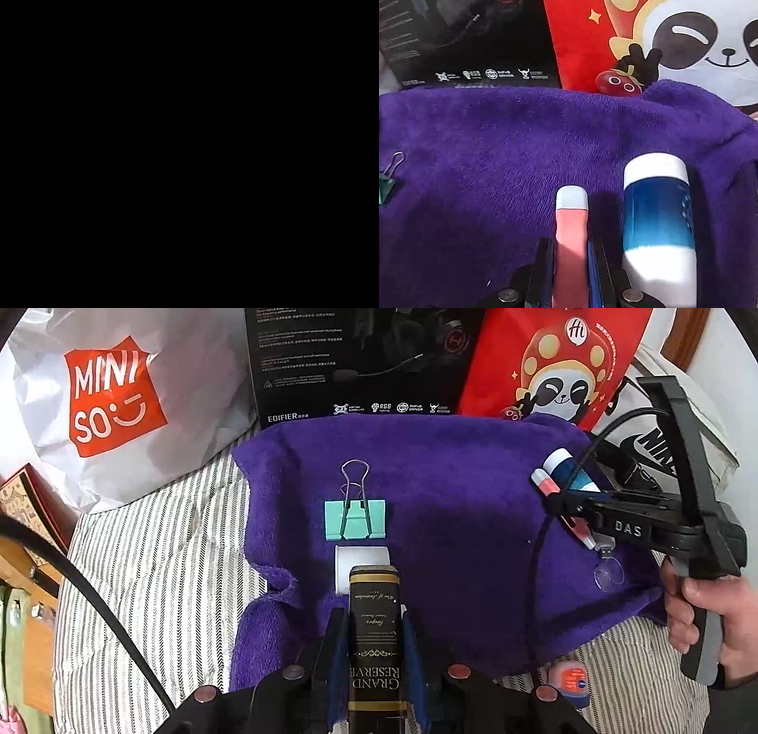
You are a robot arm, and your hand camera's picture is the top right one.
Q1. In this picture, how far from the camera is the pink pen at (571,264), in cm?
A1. 10.8 centimeters

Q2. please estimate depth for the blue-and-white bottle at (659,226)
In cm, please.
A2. 10.2 centimeters

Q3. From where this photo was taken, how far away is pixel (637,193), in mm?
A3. 118 millimeters

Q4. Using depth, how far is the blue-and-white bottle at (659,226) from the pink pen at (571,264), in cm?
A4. 4.3 centimeters

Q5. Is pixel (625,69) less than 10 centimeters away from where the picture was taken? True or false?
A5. false

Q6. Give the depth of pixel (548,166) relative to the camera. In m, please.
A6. 0.166 meters

